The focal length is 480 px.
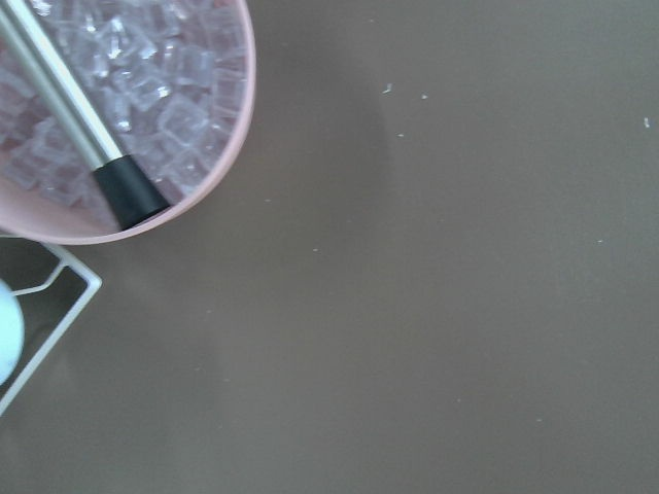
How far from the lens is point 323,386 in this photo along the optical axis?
1.133 ft

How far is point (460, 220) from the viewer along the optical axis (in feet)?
1.121

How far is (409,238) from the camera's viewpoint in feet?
1.125

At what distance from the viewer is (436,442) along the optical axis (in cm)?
34.4

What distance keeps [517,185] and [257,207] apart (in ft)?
0.609

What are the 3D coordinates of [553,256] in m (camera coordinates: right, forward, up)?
(0.158, 0.340, -0.005)

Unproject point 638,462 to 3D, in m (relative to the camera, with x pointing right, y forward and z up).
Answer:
(0.221, 0.340, -0.152)

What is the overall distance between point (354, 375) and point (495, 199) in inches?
6.34

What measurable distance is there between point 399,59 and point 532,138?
0.110 meters

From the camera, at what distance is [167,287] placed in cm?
34.8

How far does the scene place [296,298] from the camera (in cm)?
34.5

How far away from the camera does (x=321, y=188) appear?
0.344 m

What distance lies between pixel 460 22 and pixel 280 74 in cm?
13.3

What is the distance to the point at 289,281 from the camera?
345 mm

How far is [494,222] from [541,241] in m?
0.035

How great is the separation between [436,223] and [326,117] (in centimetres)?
10.9

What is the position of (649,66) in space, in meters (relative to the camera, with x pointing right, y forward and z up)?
(0.225, 0.335, 0.129)

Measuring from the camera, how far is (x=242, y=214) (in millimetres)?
346
